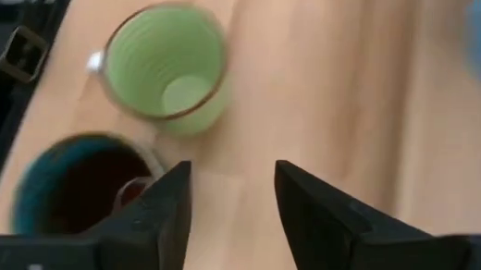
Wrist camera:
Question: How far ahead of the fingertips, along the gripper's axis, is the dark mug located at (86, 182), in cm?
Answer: approximately 11 centimeters

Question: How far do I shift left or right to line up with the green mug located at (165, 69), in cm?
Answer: left by 5 centimeters

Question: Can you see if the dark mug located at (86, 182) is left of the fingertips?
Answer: yes

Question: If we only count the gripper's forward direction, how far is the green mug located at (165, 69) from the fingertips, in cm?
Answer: approximately 19 centimeters

